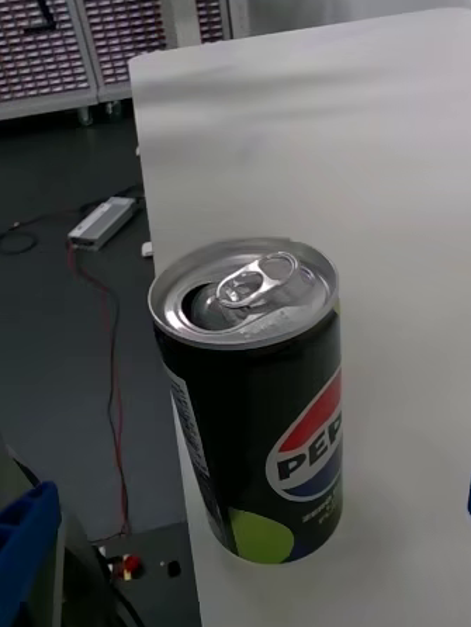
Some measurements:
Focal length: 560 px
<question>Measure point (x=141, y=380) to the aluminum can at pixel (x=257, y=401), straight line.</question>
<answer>about 1.43 m</answer>
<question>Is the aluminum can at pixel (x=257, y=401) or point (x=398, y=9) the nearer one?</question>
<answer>the aluminum can at pixel (x=257, y=401)</answer>
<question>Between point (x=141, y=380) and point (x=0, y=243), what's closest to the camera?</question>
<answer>point (x=141, y=380)</answer>
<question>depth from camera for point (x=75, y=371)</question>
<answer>about 1.60 m</answer>
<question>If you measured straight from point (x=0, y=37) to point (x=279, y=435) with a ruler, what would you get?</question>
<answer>about 3.64 m</answer>
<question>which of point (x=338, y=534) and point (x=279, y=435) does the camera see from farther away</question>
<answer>point (x=338, y=534)</answer>
